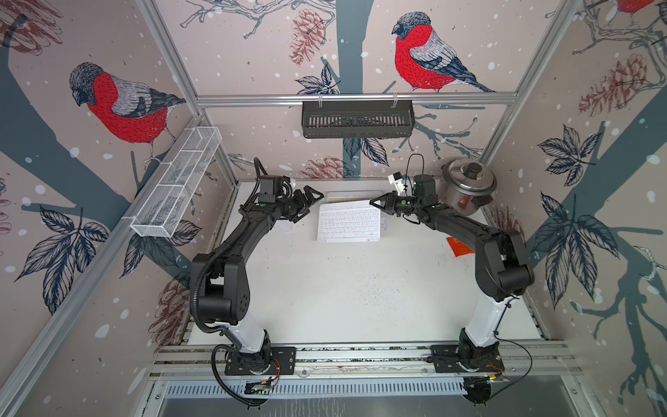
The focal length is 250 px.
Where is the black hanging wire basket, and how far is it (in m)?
(369, 118), 1.078 m
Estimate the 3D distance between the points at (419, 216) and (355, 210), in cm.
23.6
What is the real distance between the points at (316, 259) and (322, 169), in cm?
46.4
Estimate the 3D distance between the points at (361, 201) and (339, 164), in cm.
37.3
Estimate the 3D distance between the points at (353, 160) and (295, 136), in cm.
29.2
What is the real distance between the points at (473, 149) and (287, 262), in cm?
96.0
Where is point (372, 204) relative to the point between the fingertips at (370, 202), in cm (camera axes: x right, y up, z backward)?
0.7, -0.7, 1.5
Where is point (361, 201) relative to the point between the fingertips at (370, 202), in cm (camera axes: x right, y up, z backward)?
-3.1, 0.5, -0.2
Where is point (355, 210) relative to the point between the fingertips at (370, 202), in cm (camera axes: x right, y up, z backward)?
-5.3, -2.8, -0.9
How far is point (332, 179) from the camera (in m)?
1.277
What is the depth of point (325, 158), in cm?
119.5
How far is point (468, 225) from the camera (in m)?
0.605
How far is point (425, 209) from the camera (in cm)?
74.1
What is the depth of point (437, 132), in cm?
109.1
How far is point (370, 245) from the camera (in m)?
1.008
